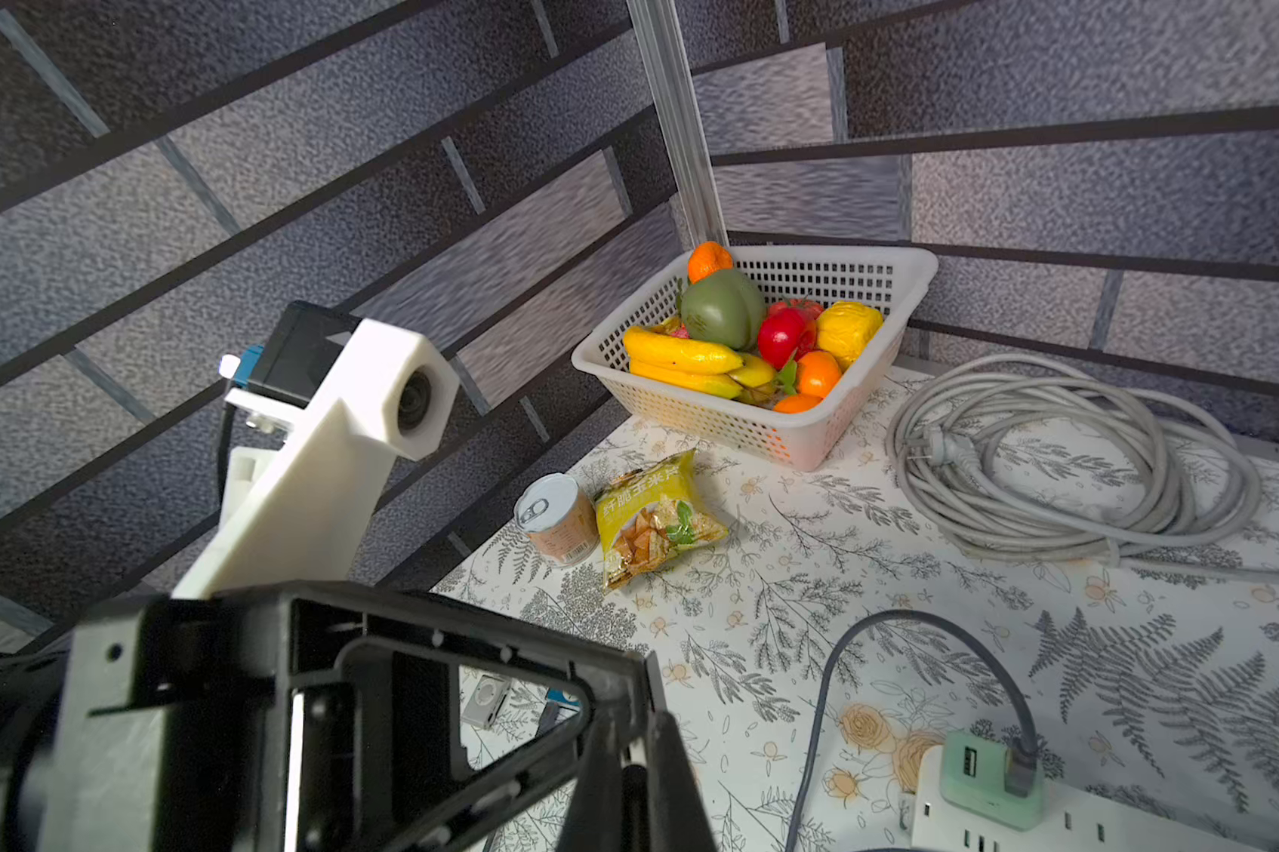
### In the real world, how wide is the can?
[a] 3 inches
[b] 2 inches
a

### From this vantage point, how far off is the snack bag?
[a] 19 inches
[b] 11 inches
a

### What's the spatial distance between the snack bag @ (x=653, y=521) and the can @ (x=557, y=518), in inches?
4 inches.

